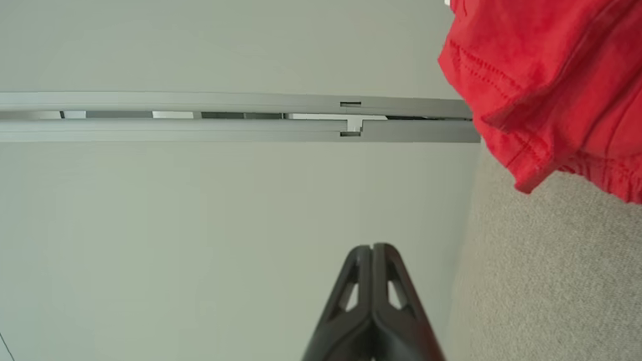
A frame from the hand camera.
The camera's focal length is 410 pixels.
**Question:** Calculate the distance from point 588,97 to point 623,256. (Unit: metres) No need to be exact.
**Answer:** 0.09

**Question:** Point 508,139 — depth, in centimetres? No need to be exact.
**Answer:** 15

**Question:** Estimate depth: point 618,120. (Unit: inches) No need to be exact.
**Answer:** 5

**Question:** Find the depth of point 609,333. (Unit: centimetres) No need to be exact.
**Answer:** 17

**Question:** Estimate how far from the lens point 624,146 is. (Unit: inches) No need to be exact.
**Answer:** 5

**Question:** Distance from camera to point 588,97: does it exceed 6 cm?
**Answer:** Yes.

